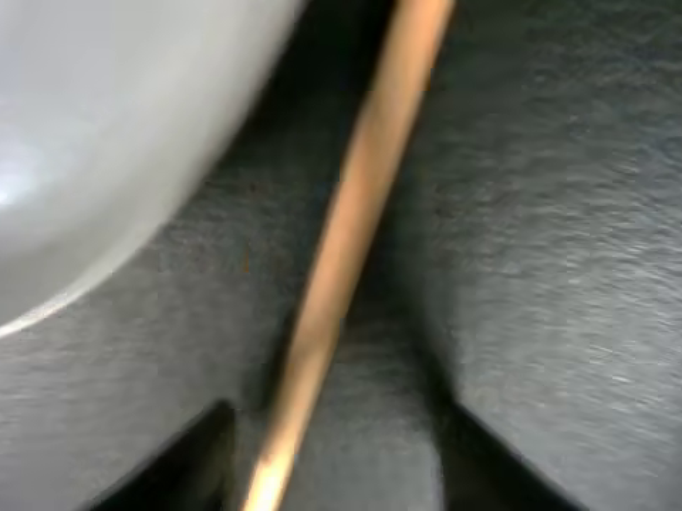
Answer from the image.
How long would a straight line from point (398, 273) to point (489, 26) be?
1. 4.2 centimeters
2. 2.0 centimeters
1
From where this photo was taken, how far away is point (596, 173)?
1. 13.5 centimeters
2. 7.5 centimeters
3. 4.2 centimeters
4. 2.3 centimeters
2
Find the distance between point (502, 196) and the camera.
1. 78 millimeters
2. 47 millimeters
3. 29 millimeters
1
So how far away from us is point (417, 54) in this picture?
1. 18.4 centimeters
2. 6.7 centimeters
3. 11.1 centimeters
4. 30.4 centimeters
2
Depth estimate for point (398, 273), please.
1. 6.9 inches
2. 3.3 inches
2
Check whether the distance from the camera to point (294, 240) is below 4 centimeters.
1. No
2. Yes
1
